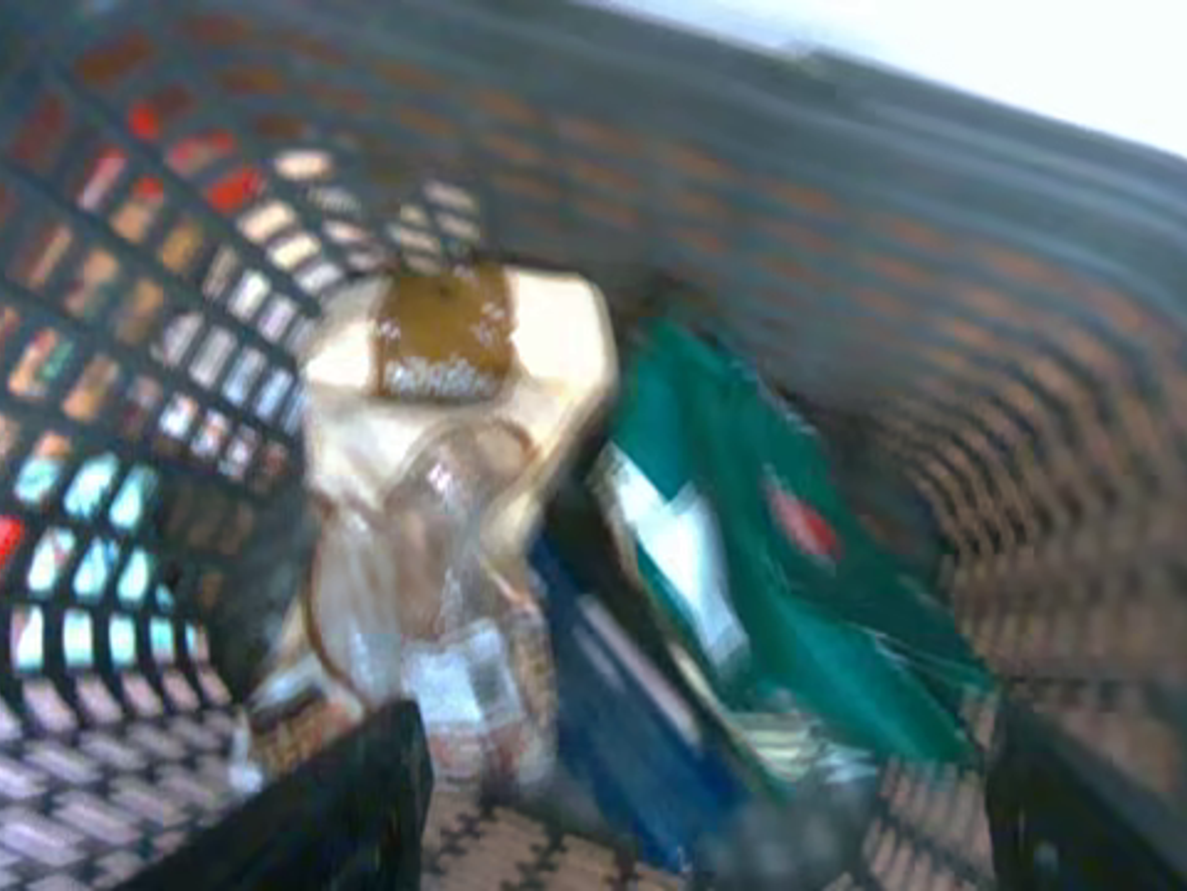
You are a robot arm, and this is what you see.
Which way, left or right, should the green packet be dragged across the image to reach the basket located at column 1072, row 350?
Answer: right
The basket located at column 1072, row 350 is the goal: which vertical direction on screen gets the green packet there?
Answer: up
